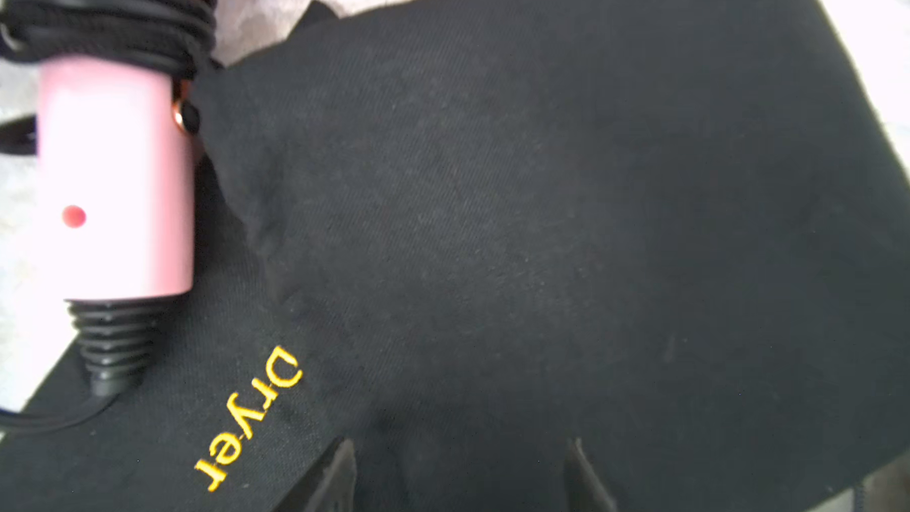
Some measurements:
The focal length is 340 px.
Looking through the wrist camera, do I go up or down to face the black pouch at (569, 196) head-on?
Answer:
up
Tell me if the pink hair dryer is further right than the fingers. Yes or no?
Answer:
no
Lateral offset, tool tip to the black pouch at (569, 196)? No need to be exact.
Answer:
right: 4 cm
Range to the black pouch at (569, 196)? No need to be exact.
Answer:
12 cm
How far must the jaws travel forward to reach the level of the pink hair dryer? No need to be exact.
Answer:
4 cm
